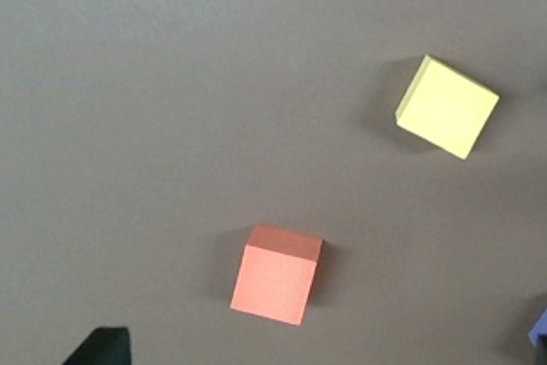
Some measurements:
[request] I'm curious, is the yellow foam cube at (445, 107) narrower than 0.03 meters?
a: Yes
b: No
[reply] b: No
[request] Does the yellow foam cube at (445, 107) have to shift right or left so it's in the horizontal middle of the photo?
a: left
b: right
[reply] a: left
